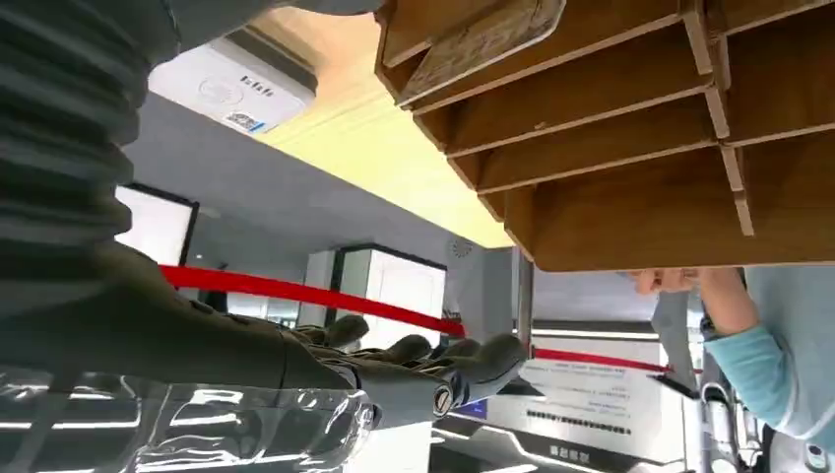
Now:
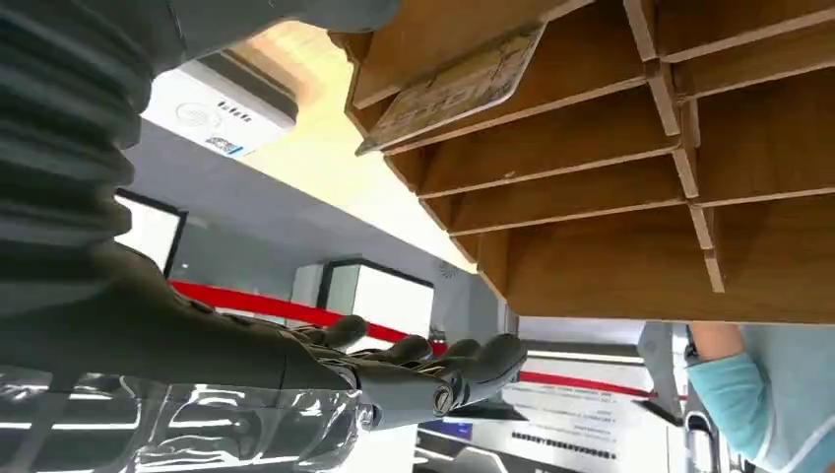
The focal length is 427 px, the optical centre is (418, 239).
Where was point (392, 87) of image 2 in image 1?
[423, 42]
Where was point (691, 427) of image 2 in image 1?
[708, 399]
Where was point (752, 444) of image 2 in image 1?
[776, 412]
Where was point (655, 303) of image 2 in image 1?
[683, 251]
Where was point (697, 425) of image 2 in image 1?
[715, 396]
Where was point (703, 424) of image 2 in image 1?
[720, 395]
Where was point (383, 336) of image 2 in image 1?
[398, 316]
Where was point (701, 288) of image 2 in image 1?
[731, 234]
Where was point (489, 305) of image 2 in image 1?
[503, 284]
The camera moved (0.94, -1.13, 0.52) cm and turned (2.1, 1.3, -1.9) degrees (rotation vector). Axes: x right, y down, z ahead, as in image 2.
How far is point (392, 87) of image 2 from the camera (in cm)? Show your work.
Match in image 1: (423, 42)
Lens distortion: small
Corrected for the turn = (423, 42) rotated by (-2.1, -1.3, 1.9) degrees = (419, 61)
Disparity in x = 419 - 392 = 27 px
Pixels from centre = 419 - 418 = 1 px
Depth = (focal length * move right - pixels from centre * move ahead) / disparity = (427 * 0.94 - 1 * 0.52) / 27 = (401.38 - 0.52) / 27 = 400.86 / 27 = 14.8 cm
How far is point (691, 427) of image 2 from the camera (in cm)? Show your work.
Match in image 1: (708, 399)
Lens distortion: small
Corrected for the turn = (708, 399) rotated by (-2.1, -1.3, 1.9) degrees = (693, 424)
Disparity in y = 424 - 427 = -3 px, too small to triangulate
Depth ~ 191.5 cm
